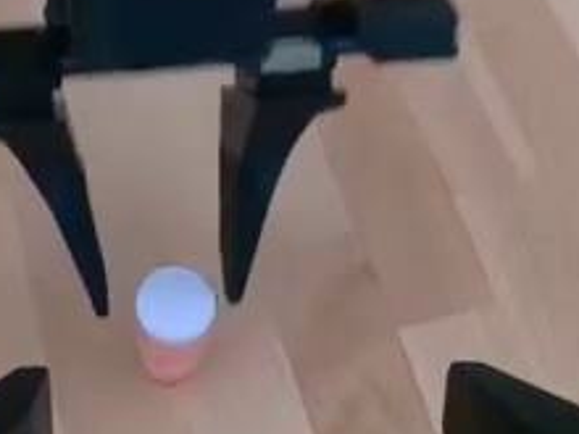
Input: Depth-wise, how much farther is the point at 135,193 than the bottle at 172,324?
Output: I'd say 90 mm.
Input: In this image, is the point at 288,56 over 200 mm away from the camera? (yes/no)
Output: yes
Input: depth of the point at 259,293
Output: It's roughly 355 mm from the lens.
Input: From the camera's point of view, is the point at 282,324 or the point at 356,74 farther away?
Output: The point at 356,74 lies farther out.
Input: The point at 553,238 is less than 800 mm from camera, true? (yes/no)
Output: yes
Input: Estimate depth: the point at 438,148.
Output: Roughly 404 mm from the viewpoint.
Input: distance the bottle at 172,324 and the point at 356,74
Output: 185 mm or so.
